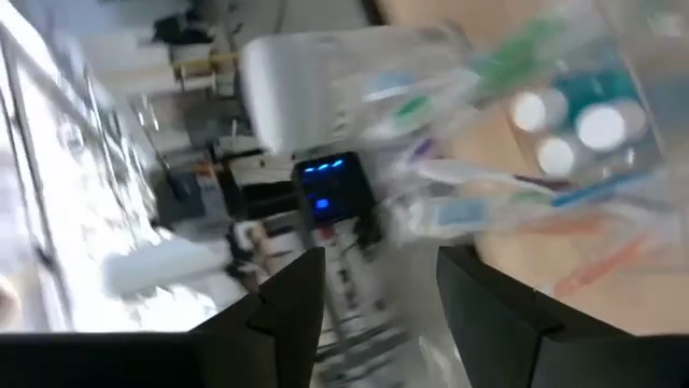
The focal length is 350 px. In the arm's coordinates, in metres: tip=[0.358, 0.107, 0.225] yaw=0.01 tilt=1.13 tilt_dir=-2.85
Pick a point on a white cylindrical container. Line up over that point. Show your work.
White cylindrical container: at (610, 123)
Where the gripper would land: right of the image
Offset right in the image: about -0.020 m
Offset up in the image: about 0.012 m
Image right, in the arm's axes = (cos(yaw), sin(yaw)) = (cos(0.01), sin(0.01)) = (1.000, 0.010)
Image up, in the arm's axes = (-sin(yaw), cos(yaw)) = (-0.010, 1.000)
Move = offset right * image right + offset up * image up = -0.020 * (1.000, 0.010) + 0.012 * (-0.010, 1.000) = (-0.020, 0.012) m
Target = tip + move = (0.358, 0.107) + (-0.020, 0.012) = (0.338, 0.119) m
Length of the move = sqrt((-0.020)^2 + 0.012^2) = 0.023 m
Already lined up (within 0.02 m)? 0.023 >= 0.02, so no
